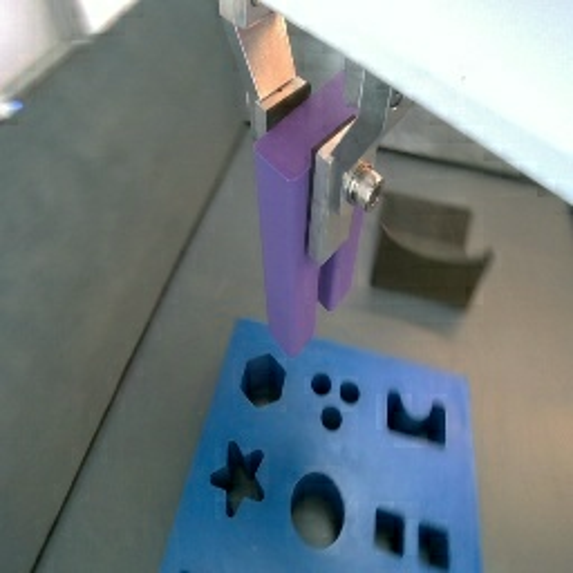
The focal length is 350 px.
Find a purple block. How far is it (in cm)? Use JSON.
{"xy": [296, 283], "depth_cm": 15.6}
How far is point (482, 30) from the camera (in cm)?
6.6
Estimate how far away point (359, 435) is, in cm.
30.3
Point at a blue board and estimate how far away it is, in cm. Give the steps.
Location: (377, 448)
Edge pixels: (200, 446), (471, 446)
Span in pixels = 471 - 200 = 271 px
Actual span ≈ 23.2 cm
Depth = focal length · actual span / span in pixels = 350 · 23.2 / 271 = 30.0 cm
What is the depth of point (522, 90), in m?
0.06
